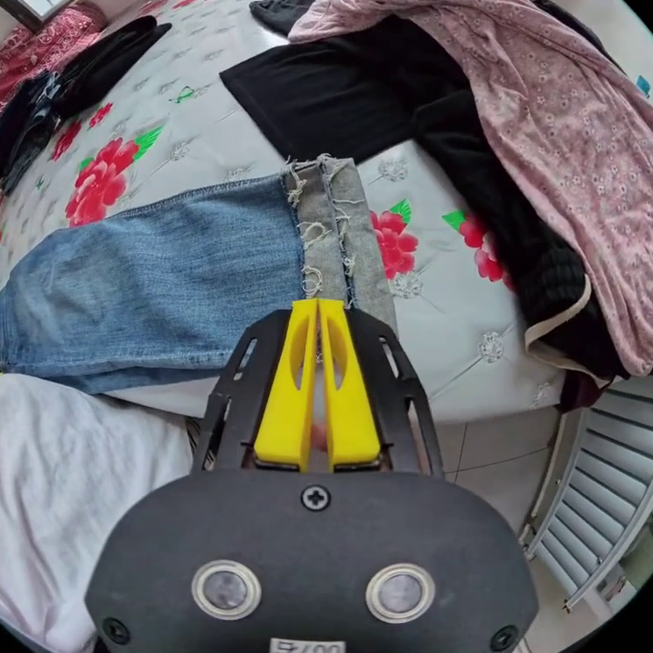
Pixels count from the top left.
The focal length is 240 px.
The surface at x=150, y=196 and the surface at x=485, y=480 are 193 cm apart.
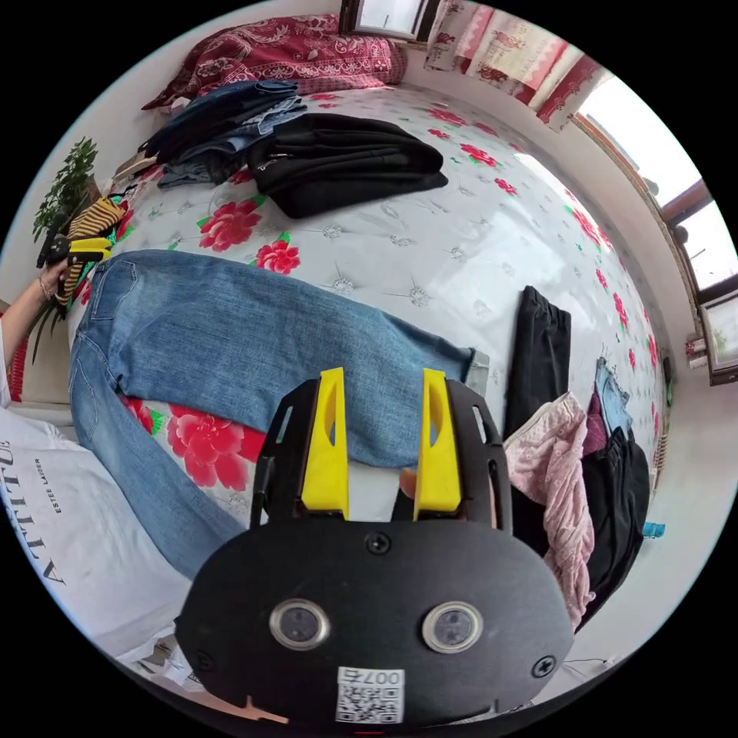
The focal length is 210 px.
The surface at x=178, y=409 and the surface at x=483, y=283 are 63 cm apart.
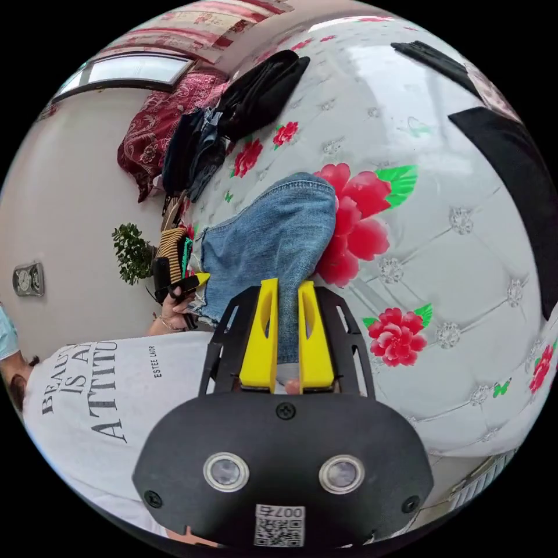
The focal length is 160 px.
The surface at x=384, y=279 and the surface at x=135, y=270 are 139 cm apart.
